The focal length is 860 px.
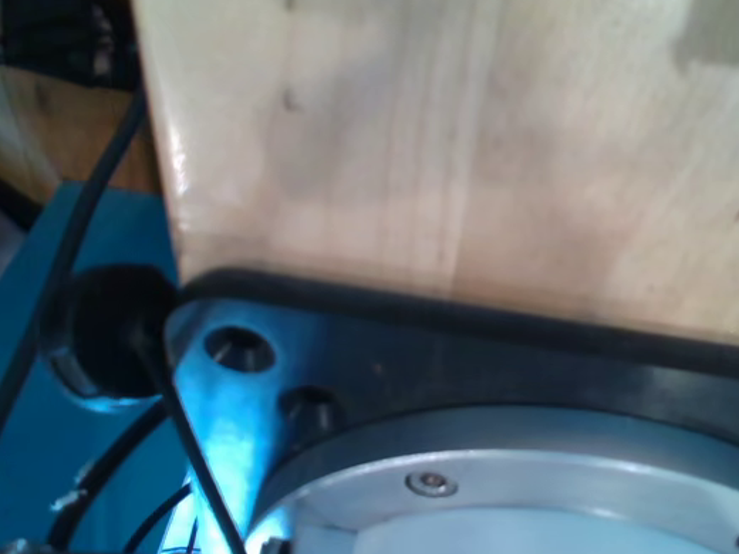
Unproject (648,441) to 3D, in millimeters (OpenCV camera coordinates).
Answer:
(41, 24, 127)

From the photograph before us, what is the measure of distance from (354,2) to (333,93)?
12 millimetres

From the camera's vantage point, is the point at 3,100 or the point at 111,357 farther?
the point at 3,100

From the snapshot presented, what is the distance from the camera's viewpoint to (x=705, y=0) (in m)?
0.093

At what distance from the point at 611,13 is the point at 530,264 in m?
0.039

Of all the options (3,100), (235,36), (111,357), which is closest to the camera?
(235,36)

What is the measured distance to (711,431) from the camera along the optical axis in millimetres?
132

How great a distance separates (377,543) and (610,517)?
1.49 inches

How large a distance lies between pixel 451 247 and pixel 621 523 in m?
0.052

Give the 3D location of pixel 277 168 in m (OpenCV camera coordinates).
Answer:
(-0.012, -0.015, 0.118)

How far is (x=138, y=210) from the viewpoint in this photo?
1277 mm

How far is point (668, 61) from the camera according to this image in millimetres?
98

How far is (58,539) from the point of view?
0.669 feet

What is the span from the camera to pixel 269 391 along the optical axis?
0.145 m

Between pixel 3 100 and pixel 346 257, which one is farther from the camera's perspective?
pixel 3 100

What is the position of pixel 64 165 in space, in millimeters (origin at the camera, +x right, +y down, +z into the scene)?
(-465, -170, 1337)

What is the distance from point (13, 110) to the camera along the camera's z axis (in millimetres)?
1280

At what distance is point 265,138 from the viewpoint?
115 millimetres

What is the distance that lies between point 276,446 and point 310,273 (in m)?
0.039

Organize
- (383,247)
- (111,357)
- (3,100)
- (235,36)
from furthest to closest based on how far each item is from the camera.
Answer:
(3,100) > (111,357) > (383,247) > (235,36)

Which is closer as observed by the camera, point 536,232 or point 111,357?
point 536,232

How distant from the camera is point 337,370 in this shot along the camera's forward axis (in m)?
0.138

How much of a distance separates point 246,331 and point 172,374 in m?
0.019
